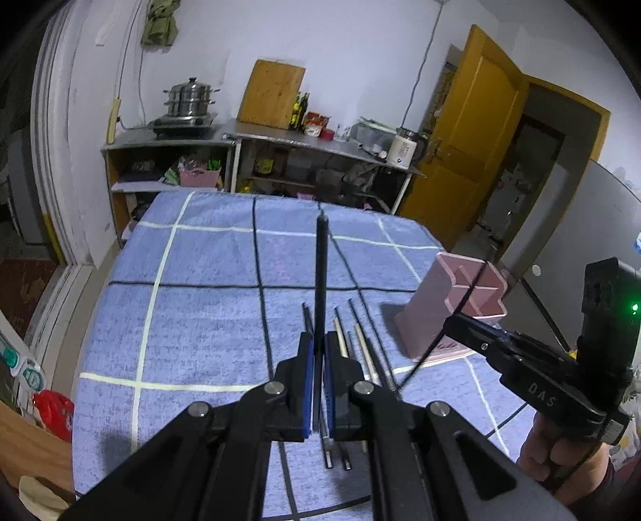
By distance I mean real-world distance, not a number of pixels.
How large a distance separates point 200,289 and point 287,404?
301 mm

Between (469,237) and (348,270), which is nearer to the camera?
(348,270)

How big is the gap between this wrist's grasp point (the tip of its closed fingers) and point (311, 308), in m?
0.238

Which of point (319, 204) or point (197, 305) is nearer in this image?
point (197, 305)

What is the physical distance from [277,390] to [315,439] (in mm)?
202

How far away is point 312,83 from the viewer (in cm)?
121.2

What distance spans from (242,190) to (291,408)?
63.72 inches

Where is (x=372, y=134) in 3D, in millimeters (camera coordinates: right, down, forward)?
(348, -888, 1346)

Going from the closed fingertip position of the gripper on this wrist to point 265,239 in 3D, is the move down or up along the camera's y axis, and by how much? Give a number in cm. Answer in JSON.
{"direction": "up", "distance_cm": 10.3}

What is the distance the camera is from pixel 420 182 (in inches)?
58.54

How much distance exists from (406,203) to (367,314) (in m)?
1.425

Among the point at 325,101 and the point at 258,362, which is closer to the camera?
the point at 258,362

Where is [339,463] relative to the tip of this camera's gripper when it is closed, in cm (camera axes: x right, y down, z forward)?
(2.5, 17.0, 8.0)

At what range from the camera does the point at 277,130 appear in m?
1.233

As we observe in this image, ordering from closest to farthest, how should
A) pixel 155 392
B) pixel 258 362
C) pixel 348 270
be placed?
pixel 155 392 < pixel 258 362 < pixel 348 270

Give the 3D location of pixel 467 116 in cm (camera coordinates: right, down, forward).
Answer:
(100.6, -106.5, 116.4)

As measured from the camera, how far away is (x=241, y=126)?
45.15 inches

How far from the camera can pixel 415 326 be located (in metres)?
0.346

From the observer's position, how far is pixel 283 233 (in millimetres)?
491

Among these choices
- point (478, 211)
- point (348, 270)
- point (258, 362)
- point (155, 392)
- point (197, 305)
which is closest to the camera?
point (155, 392)

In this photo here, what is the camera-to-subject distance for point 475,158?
4.656 feet

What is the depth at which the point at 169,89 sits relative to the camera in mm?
974

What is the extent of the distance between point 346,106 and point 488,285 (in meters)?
1.533

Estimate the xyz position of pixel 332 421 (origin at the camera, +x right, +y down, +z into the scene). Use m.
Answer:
(0.005, 0.049, 0.072)

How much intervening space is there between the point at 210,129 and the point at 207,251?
106.2 centimetres

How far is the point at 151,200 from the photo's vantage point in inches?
45.18

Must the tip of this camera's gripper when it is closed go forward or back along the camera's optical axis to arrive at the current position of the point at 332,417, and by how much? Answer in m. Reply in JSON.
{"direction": "back", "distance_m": 0.057}
